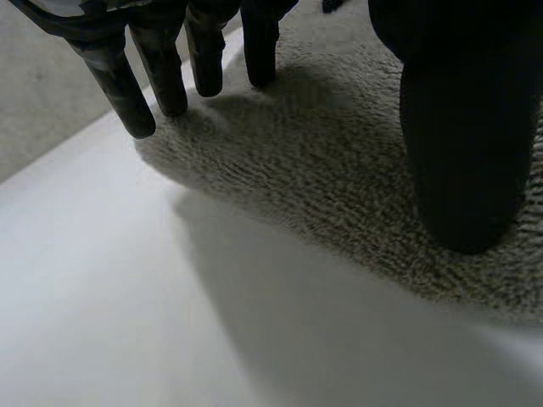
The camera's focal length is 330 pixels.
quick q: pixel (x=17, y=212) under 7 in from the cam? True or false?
false

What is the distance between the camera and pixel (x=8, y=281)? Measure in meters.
The distance from the camera to pixel (x=8, y=281) is 0.262 m.

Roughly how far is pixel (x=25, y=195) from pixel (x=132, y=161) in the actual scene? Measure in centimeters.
The distance separating pixel (x=25, y=195) and pixel (x=132, y=161) is roughly 20.3 cm.

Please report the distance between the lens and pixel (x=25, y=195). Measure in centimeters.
From the lens, pixel (x=25, y=195) is about 42.4 cm away.

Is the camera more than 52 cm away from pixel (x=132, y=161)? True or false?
false

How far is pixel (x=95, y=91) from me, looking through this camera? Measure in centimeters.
Pixel (x=95, y=91) sits 57.9 cm from the camera.

